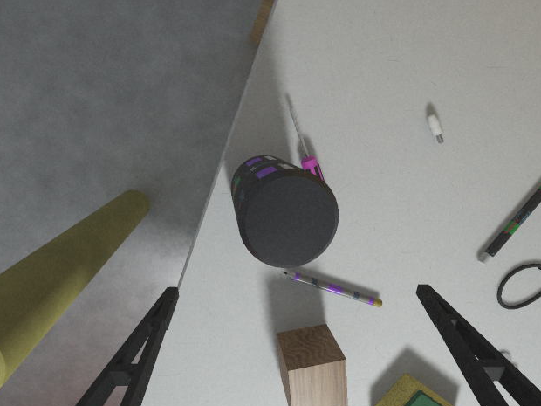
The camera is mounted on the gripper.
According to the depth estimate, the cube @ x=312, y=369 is 30.4 centimetres from the camera.
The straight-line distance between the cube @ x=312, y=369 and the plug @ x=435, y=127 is 26.9 centimetres.
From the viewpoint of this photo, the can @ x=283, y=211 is 19.7 centimetres away.
